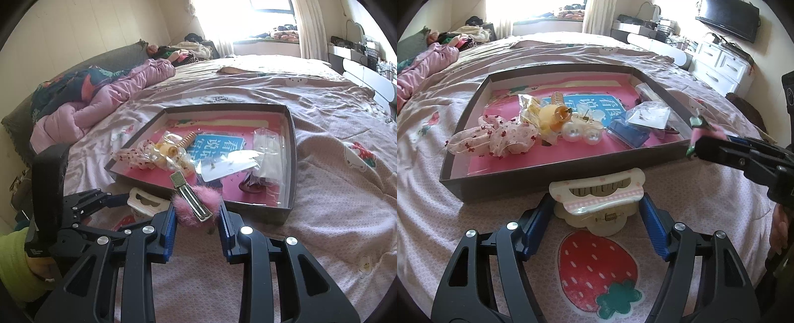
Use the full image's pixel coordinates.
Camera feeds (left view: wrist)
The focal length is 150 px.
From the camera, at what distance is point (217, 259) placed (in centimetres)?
13.1

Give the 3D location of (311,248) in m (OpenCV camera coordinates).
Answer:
(0.116, 0.086, 0.102)

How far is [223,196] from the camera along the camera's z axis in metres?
0.189

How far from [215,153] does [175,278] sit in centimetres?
19.2

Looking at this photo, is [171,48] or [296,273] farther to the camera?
[171,48]

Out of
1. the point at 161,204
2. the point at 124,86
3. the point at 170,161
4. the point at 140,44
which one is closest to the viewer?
the point at 161,204

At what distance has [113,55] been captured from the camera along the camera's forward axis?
138.0cm

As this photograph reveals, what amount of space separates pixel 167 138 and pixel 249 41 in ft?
9.103

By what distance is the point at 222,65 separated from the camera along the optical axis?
3.323 ft

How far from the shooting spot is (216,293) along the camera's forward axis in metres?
0.103

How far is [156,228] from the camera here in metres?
0.078

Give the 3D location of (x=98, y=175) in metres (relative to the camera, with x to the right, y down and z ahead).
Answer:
(-0.219, 0.028, 0.289)

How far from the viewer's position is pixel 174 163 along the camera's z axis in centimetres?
22.5

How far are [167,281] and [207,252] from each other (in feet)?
0.177

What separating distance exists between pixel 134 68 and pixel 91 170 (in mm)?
996

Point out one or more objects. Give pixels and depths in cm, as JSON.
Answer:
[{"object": "pink quilted coat", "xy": [104, 99], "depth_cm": 71.0}, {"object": "fluffy pink hair clip", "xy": [196, 201], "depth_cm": 11.0}]

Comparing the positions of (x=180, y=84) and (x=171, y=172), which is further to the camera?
(x=180, y=84)

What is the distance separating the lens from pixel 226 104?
1.016 feet
